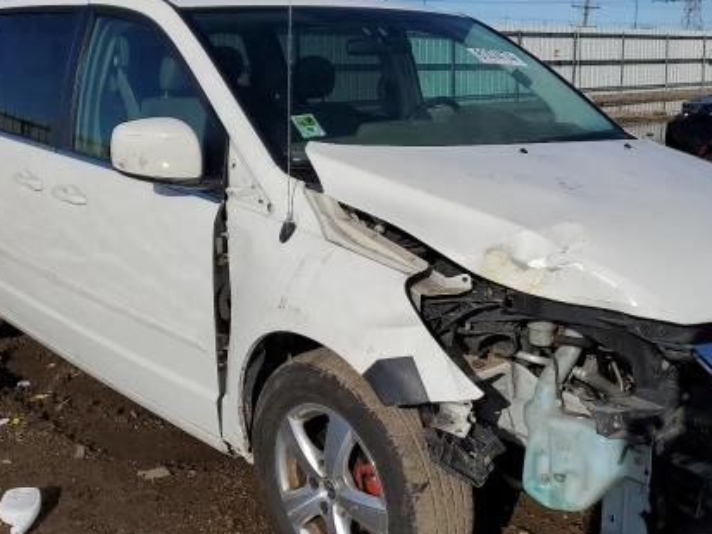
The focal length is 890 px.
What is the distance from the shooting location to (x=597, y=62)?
72.9 feet

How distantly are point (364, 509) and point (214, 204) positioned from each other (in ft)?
3.74

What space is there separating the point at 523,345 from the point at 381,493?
602 millimetres

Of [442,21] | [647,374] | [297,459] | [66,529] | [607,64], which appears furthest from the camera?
[607,64]

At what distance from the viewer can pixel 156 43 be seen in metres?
3.46

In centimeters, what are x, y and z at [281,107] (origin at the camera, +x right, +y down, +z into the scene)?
(-26, -56, 318)

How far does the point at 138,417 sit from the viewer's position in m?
4.51

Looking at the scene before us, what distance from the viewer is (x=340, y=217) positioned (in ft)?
9.15

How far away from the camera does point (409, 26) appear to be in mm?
3959

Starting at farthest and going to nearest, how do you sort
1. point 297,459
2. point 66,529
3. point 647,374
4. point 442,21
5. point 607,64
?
point 607,64
point 442,21
point 66,529
point 297,459
point 647,374

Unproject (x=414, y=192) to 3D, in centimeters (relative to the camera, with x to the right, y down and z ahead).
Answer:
(18, -22, 267)

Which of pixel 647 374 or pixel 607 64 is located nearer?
pixel 647 374

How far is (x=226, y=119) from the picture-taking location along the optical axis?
10.1 ft

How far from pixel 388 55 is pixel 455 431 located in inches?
76.7

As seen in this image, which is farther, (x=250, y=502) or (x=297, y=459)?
(x=250, y=502)

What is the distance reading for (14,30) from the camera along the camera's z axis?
448cm

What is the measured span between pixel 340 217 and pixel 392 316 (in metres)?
0.46

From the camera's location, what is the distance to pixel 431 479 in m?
2.49

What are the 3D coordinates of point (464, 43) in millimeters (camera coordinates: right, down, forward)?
(493, -1009, 4056)

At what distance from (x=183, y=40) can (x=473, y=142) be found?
1.11 metres

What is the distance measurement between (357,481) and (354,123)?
4.23 ft

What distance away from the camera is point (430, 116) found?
3.46 metres

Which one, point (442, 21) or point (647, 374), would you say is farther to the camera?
point (442, 21)
